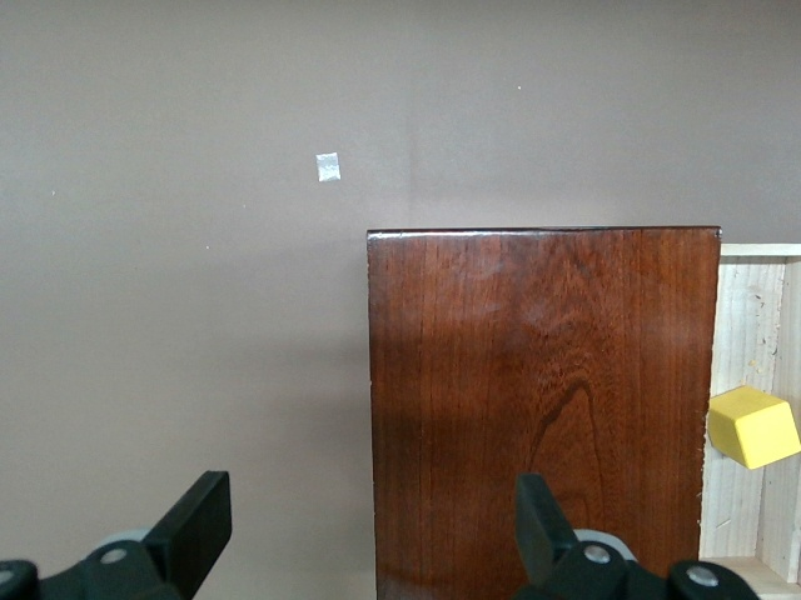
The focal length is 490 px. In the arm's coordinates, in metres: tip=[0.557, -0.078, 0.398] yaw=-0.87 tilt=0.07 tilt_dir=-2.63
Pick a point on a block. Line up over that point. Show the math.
Block: at (752, 425)
Spot straight below the gripper: (394, 348)
Error right in the picture ≈ 0.304 m
Error up in the picture ≈ -0.085 m
Picture right, in the arm's axes = (cos(yaw), sin(yaw)) = (cos(-0.87), sin(-0.87)) = (0.645, -0.764)
Picture up, in the arm's axes = (-sin(yaw), cos(yaw)) = (0.764, 0.645)
Move = error right × picture right + error up × picture up = 0.304 × (0.645, -0.764) + (-0.085) × (0.764, 0.645) = (0.131, -0.287) m
Goal = tip + move = (0.557, -0.078) + (0.131, -0.287) = (0.688, -0.365) m
Distance to move = √(0.131² + (-0.287)²) = 0.315 m
Lined up before moving (within 0.02 m)? 0.315 ≥ 0.02, so no
